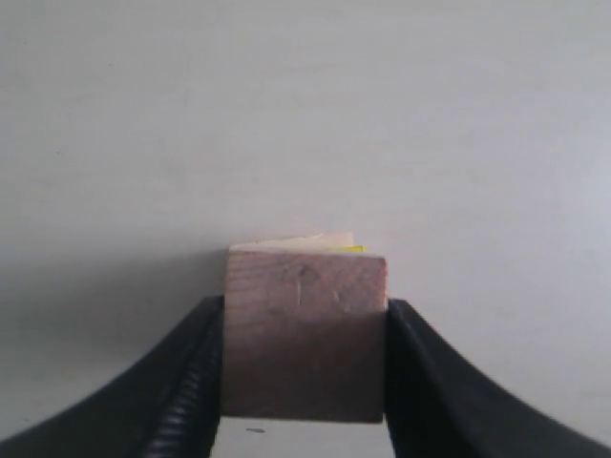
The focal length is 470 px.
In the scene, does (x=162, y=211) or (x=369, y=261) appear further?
(x=162, y=211)

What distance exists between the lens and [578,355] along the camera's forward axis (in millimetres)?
383

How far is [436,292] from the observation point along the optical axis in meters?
0.376

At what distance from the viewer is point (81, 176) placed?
35.6cm

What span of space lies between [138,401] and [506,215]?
37.1cm

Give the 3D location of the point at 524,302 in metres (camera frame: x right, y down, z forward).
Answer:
(0.178, 0.077, 0.382)

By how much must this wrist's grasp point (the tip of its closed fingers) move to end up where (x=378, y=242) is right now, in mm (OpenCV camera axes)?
(58, -4, 255)

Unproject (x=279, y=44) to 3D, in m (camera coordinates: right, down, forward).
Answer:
(-0.020, -0.133, 0.383)

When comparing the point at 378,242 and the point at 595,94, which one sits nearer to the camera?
the point at 378,242

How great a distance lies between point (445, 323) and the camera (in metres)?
0.374

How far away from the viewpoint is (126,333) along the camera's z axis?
0.348m

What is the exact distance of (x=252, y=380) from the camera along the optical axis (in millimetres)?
79

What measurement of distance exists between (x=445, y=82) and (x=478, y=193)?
0.096m

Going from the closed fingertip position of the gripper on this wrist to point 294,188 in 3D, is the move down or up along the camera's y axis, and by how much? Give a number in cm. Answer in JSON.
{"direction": "up", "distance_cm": 4.7}

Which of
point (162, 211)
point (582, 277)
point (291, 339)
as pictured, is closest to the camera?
point (291, 339)

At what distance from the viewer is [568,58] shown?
0.409 m

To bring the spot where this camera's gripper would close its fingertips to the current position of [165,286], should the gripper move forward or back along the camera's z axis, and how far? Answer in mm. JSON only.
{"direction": "forward", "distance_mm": 235}

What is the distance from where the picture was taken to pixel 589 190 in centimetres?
39.8

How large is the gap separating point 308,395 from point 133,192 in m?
0.291

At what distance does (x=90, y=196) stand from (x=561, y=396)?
1.310 feet

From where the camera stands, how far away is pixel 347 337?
0.108 m

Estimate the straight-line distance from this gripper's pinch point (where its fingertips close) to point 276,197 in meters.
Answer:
0.255

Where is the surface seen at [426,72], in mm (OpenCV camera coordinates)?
(102, -113, 394)

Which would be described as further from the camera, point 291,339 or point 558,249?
point 558,249

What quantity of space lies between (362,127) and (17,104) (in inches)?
10.41

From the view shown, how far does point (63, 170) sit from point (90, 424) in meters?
0.332

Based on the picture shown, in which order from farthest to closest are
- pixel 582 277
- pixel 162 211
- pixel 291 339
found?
pixel 582 277 > pixel 162 211 > pixel 291 339
